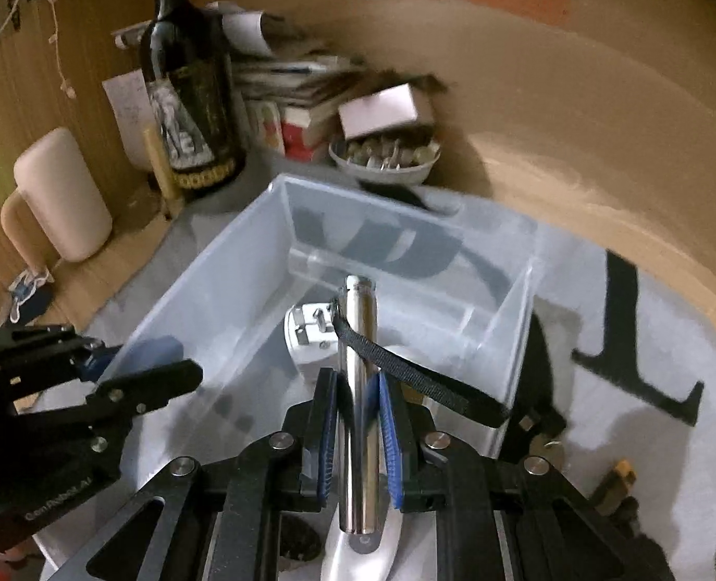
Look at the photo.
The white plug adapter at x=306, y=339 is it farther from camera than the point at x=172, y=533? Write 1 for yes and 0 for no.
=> 1
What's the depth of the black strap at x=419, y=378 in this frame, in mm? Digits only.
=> 98
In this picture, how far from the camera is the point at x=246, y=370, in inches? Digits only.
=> 7.4
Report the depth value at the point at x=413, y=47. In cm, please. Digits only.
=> 24.7
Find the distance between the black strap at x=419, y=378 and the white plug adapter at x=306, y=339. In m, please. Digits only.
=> 0.082
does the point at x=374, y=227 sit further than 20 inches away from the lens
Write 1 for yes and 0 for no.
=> 0
